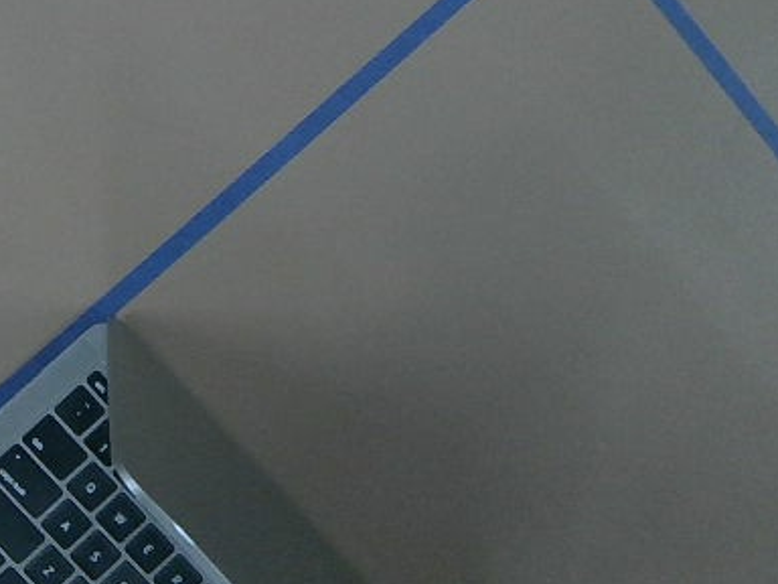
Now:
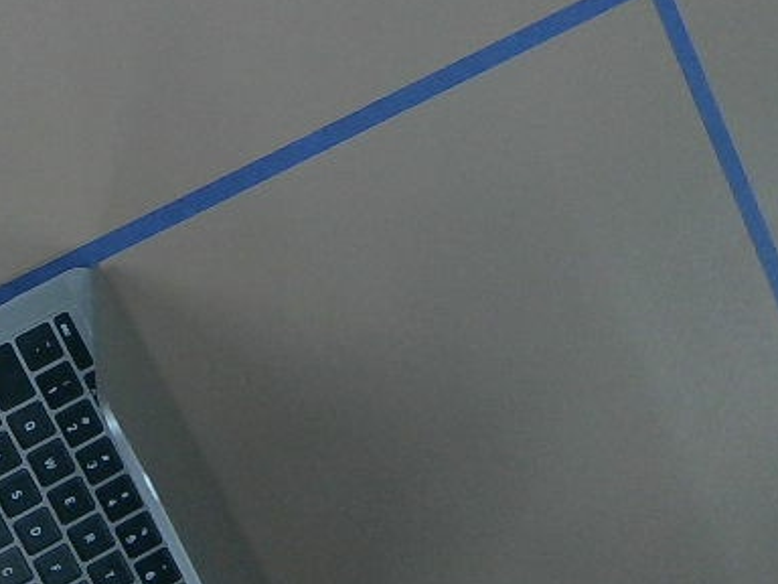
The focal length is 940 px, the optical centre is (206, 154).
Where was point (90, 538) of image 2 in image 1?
[177, 580]
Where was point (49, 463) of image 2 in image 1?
[119, 518]
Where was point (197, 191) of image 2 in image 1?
[191, 220]
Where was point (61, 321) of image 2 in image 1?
[94, 380]
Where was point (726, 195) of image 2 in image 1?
[708, 82]
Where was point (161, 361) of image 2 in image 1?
[200, 392]
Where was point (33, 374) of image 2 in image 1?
[80, 437]
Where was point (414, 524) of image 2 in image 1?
[489, 483]
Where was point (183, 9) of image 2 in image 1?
[129, 49]
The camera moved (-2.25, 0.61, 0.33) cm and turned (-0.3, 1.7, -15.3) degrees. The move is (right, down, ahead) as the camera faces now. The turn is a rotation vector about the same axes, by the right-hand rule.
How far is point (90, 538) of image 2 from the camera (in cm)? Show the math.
Same point in image 1: (177, 580)
Lens distortion: small
Without the rotation = (177, 580) rotated by (0.3, -1.7, 15.3) degrees = (39, 549)
Disparity in x = 39 − 90 = -51 px
Pixels from centre = 39 − 206 = -167 px
Depth = (focal length × move right − pixels from centre × move ahead) / disparity = (940 × (-2.25) − (-167) × 0.33) / (-51) = (-2115 − (-55.11)) / (-51) = -2059.89 / (-51) = 40.4 cm
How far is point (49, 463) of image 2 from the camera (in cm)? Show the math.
Same point in image 1: (119, 518)
Lens distortion: small
Without the rotation = (119, 518) rotated by (0.3, -1.7, 15.3) degrees = (-1, 474)
Disparity in x = -1 − 49 = -50 px
Pixels from centre = -1 − 206 = -207 px
Depth = (focal length × move right − pixels from centre × move ahead) / disparity = (940 × (-2.25) − (-207) × 0.33) / (-50) = (-2115 − (-68.31)) / (-50) = -2046.69 / (-50) = 40.9 cm
